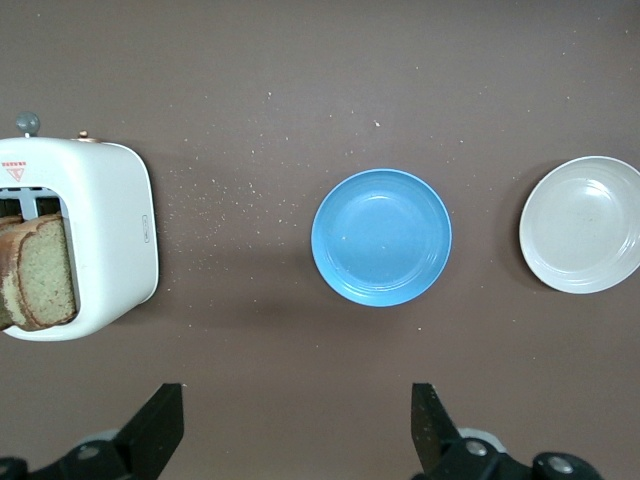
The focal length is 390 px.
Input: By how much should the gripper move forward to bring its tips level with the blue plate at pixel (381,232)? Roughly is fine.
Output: 40 centimeters.
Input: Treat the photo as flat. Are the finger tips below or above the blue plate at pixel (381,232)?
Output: Below.
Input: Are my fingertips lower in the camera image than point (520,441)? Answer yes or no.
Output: No.
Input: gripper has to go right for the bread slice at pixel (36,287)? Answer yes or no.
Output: No.
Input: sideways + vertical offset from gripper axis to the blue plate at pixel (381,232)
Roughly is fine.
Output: Right 9 centimeters, then up 4 centimeters.
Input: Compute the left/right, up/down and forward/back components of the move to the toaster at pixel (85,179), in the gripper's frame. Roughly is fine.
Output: Left 24 centimeters, then up 11 centimeters, then forward 25 centimeters.
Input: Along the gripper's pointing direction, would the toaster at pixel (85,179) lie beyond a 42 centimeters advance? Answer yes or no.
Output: No.
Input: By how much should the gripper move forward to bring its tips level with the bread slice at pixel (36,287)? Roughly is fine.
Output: 20 centimeters.
